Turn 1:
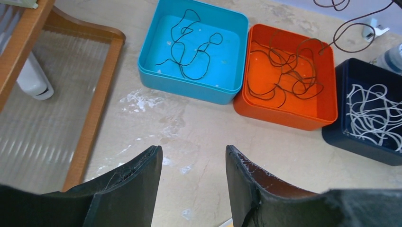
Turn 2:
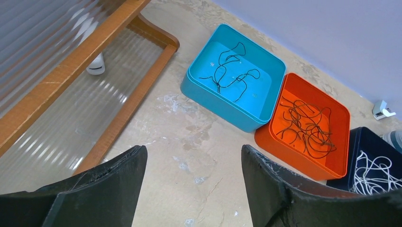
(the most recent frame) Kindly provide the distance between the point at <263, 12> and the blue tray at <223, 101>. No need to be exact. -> 0.33 meters
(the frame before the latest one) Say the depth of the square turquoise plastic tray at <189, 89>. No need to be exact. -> 0.37 meters
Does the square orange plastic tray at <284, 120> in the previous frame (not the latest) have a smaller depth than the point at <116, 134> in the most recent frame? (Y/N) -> N
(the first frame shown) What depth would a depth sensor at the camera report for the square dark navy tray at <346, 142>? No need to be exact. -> 0.38 meters
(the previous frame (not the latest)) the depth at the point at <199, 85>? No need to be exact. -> 0.35 meters
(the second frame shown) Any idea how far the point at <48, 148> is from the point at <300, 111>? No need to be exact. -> 0.51 meters
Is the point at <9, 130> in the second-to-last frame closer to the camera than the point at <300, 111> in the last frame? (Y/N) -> Y
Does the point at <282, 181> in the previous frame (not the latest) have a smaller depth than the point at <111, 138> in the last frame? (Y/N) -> Y
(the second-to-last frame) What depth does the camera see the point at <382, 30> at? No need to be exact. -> 0.52 meters
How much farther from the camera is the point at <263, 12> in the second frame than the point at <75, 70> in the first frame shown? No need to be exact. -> 0.18 meters
